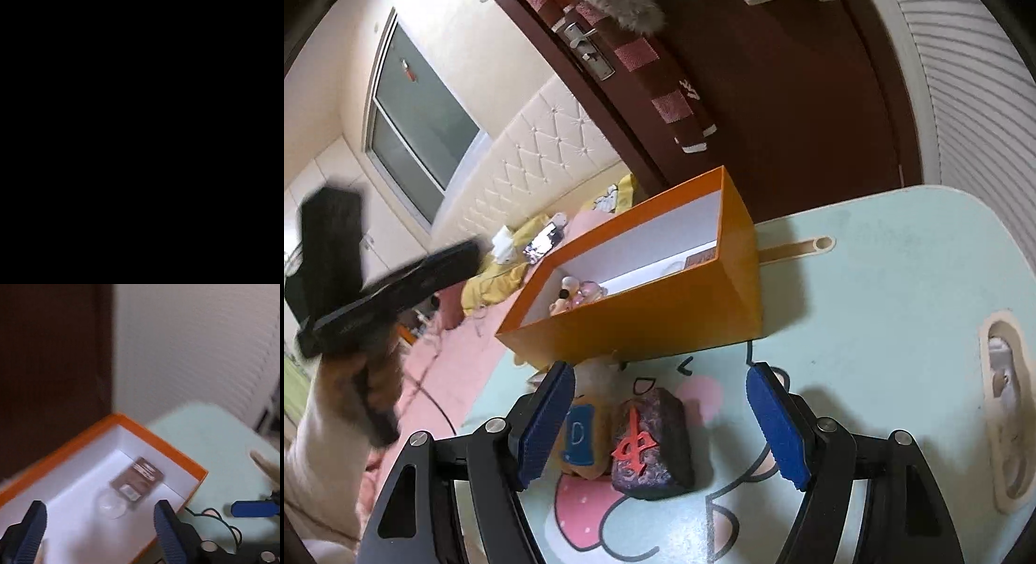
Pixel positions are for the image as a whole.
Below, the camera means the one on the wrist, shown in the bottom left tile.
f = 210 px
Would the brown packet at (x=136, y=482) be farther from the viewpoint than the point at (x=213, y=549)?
Yes.
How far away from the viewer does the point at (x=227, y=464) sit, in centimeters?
Somewhere near 29.8 centimeters.
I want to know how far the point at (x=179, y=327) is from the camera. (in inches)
I'd estimate 23.9 inches.
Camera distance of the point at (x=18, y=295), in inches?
17.7 inches or so.
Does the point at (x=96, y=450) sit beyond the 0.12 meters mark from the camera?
Yes.
